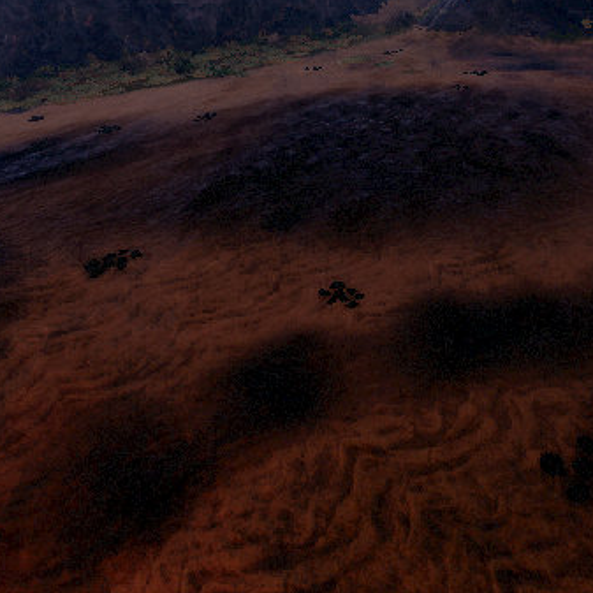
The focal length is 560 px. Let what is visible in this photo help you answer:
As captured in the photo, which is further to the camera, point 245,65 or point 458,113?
point 245,65

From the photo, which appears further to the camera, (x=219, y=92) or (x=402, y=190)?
(x=219, y=92)

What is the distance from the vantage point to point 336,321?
6252mm

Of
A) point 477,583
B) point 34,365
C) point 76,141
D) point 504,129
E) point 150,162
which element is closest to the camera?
point 477,583

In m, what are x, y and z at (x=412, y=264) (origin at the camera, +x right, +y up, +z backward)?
(1.49, 0.43, -7.07)

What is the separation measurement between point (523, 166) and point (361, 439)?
21.8ft

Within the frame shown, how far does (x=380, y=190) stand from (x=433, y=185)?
879mm

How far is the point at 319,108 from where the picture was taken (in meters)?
14.1

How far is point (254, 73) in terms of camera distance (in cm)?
1904

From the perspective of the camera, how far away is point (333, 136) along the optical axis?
12.0 meters

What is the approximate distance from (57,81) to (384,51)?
12123mm

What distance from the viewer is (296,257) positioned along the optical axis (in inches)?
300

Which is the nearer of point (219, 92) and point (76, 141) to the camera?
point (76, 141)

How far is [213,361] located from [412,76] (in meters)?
12.9

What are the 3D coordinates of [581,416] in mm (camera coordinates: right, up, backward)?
(2356, -964, -4610)

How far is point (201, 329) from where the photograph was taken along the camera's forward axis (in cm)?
641

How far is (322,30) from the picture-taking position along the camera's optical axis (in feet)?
79.3

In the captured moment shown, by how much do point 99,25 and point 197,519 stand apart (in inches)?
943

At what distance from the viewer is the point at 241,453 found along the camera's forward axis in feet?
15.6

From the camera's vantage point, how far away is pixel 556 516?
3.92 metres

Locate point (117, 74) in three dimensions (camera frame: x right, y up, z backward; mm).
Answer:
(-6634, 8334, -20702)

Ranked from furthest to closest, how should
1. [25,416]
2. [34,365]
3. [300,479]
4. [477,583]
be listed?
[34,365] → [25,416] → [300,479] → [477,583]

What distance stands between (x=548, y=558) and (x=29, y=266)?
302 inches
